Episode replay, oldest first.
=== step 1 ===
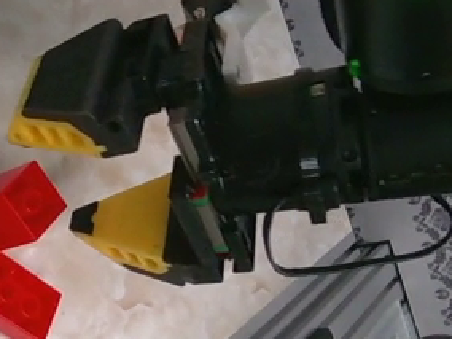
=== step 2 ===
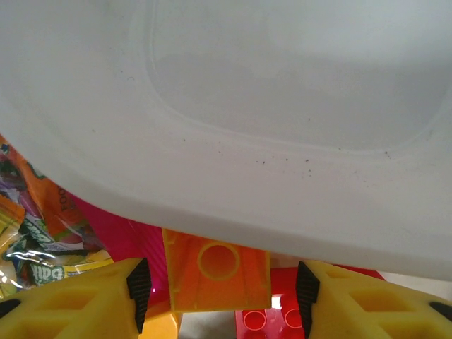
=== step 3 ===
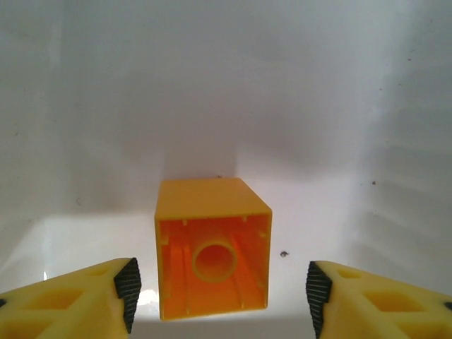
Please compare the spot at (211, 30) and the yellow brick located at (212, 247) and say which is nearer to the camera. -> yellow brick located at (212, 247)
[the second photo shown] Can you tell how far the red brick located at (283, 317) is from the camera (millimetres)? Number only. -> 113
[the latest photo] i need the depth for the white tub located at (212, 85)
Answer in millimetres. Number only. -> 107
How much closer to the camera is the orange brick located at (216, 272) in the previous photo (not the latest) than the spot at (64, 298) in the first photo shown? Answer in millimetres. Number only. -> 280
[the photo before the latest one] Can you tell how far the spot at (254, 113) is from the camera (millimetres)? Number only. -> 115
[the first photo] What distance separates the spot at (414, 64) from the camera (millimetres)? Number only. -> 218
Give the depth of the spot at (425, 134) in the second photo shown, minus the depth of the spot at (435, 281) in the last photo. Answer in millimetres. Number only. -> 20
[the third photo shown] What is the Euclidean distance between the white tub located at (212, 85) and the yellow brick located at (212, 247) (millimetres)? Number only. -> 61
